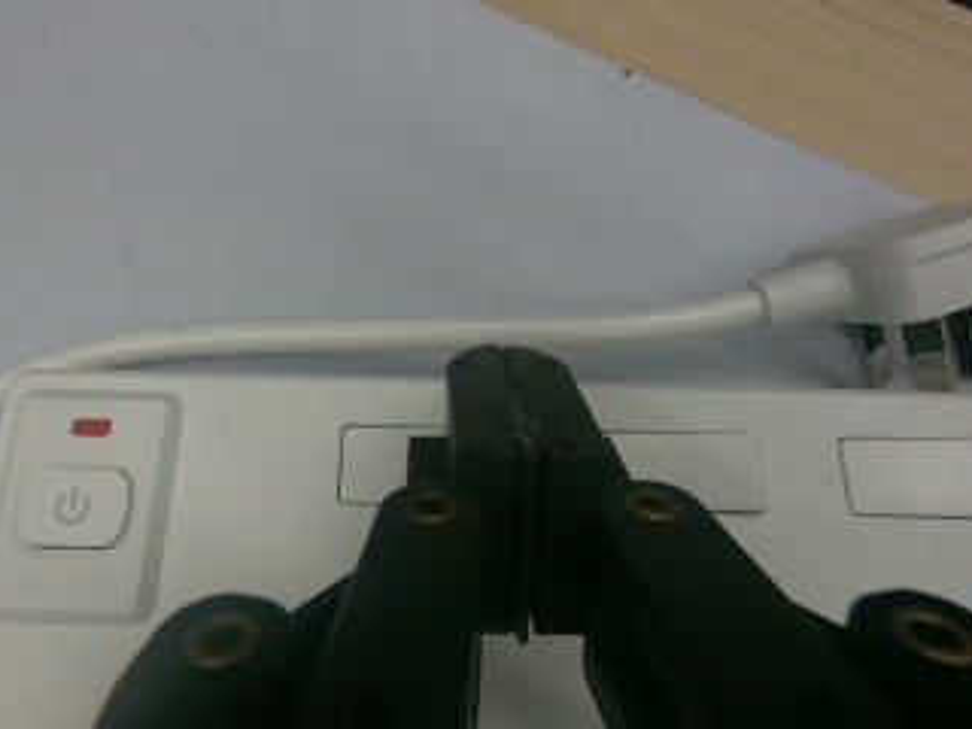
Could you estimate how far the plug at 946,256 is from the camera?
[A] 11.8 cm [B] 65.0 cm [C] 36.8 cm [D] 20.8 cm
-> A
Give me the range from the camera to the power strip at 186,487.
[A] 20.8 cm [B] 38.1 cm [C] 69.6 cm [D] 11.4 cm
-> D
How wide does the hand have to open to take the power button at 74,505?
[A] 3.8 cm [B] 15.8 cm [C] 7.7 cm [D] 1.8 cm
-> D
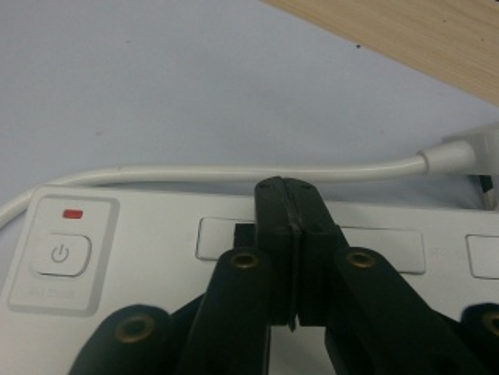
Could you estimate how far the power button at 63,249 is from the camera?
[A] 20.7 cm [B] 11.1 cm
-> B
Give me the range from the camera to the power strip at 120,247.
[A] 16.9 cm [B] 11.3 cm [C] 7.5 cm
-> B
